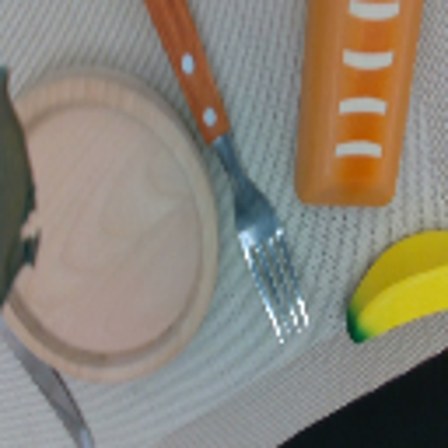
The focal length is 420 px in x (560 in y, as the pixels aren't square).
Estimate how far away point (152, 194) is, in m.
0.223
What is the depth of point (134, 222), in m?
0.228
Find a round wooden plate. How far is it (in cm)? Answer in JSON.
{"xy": [106, 218], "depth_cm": 22.8}
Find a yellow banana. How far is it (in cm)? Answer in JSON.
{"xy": [404, 288], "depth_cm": 22.4}
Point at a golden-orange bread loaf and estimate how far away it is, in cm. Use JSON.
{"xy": [358, 96], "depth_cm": 18.9}
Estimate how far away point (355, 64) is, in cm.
18.5
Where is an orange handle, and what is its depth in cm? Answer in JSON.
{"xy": [204, 99], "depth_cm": 20.7}
